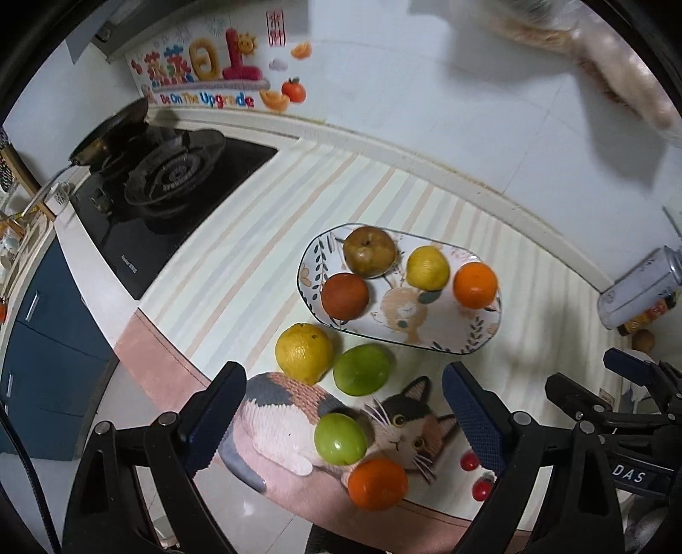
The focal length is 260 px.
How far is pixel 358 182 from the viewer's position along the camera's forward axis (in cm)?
43.8

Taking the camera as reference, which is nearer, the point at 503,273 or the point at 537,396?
the point at 537,396

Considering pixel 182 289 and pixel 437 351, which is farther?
pixel 182 289

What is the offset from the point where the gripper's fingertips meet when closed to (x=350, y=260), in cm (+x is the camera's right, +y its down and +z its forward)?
(1.0, -7.0, 17.9)

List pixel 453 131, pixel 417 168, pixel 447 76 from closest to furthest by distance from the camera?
pixel 447 76 → pixel 453 131 → pixel 417 168

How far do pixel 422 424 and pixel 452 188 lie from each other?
0.392 metres

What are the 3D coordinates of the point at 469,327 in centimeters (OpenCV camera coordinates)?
(16.8, 5.0, 31.6)

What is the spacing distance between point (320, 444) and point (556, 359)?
0.374 m

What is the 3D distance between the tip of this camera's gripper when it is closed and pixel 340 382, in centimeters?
14.4

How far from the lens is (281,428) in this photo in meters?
0.271

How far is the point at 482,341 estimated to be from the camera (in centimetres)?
29.1

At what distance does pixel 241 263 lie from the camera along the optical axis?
364 millimetres

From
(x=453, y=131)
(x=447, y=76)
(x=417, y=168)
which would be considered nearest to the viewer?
(x=447, y=76)

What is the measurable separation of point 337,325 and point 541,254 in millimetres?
405

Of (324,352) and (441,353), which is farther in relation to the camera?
(441,353)

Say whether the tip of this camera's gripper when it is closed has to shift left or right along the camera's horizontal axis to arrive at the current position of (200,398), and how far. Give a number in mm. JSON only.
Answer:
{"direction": "left", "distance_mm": 51}

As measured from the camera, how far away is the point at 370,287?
34.3cm

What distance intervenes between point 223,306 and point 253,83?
1.594ft

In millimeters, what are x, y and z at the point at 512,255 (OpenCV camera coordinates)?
(293, -58, 380)

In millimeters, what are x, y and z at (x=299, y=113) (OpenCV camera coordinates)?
(-92, -372, 456)

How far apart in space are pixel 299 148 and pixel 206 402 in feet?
1.722

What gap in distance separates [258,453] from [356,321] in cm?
20.5

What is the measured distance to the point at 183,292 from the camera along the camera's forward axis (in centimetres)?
34.2

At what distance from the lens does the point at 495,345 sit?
1.034 feet

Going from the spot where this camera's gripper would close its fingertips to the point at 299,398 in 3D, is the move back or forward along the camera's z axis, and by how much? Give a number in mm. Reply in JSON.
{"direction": "forward", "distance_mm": 157}

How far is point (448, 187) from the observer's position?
42.7 cm

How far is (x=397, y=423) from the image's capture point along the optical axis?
275 millimetres
